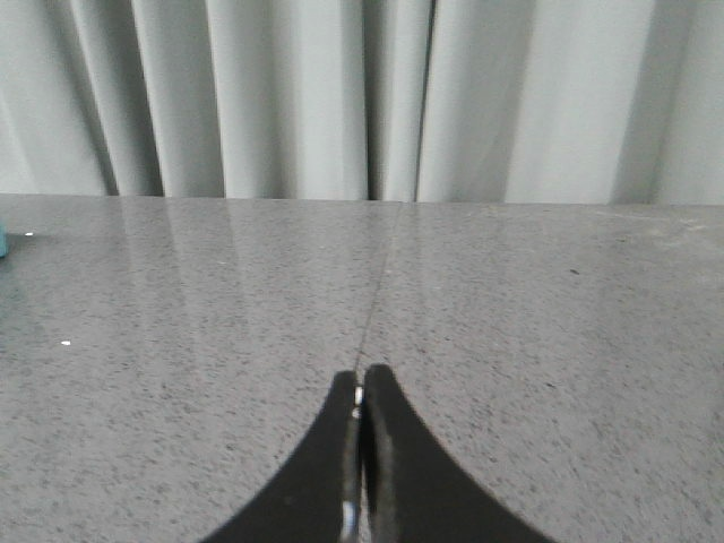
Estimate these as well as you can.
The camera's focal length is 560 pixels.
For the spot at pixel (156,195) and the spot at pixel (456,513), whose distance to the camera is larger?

The spot at pixel (156,195).

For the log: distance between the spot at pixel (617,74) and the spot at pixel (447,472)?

63.1 cm.

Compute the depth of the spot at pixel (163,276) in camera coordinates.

51.4 cm.

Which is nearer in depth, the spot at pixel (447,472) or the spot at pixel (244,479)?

The spot at pixel (447,472).

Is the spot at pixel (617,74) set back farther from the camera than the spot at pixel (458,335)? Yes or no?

Yes.

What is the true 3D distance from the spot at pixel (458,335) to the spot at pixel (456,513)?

34.5 cm.

